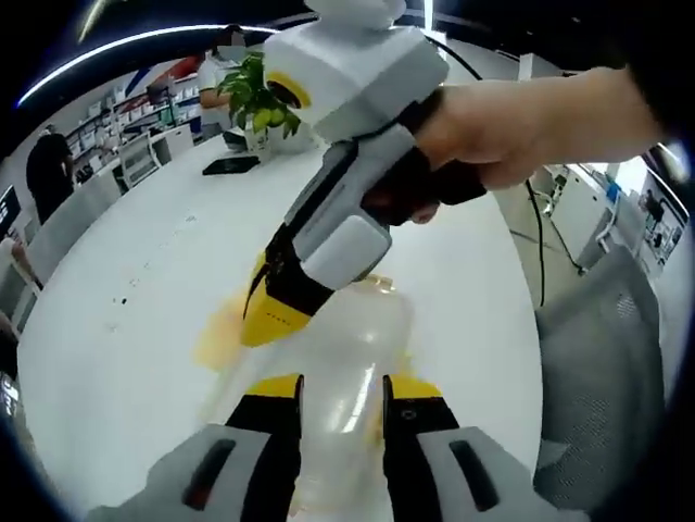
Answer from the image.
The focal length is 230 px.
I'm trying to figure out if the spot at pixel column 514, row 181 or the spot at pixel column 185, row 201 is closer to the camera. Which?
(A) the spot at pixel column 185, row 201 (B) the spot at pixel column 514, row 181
(B) the spot at pixel column 514, row 181

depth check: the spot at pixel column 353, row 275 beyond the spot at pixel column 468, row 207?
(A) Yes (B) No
(B) No

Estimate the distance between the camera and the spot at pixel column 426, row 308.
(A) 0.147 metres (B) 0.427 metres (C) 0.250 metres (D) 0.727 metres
(C) 0.250 metres

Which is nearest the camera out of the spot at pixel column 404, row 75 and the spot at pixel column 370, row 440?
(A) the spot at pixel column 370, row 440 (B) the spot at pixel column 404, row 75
(B) the spot at pixel column 404, row 75

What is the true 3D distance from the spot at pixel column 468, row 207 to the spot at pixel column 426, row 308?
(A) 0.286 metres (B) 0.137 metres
(A) 0.286 metres

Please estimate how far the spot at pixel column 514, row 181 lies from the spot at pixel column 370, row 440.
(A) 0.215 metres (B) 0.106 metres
(A) 0.215 metres

